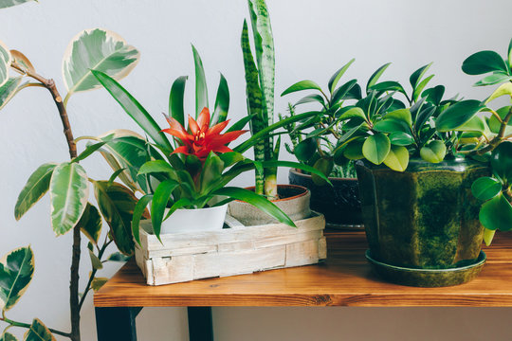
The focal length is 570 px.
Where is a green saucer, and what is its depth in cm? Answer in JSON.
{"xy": [428, 273], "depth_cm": 94.5}
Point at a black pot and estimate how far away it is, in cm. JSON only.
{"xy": [332, 199], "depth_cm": 126.2}
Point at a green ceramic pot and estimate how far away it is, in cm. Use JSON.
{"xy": [422, 213], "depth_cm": 93.6}
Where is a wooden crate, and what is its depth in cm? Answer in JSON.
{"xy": [228, 249], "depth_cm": 102.7}
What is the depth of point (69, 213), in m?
1.042
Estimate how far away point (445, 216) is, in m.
0.933
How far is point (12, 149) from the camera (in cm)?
157.1
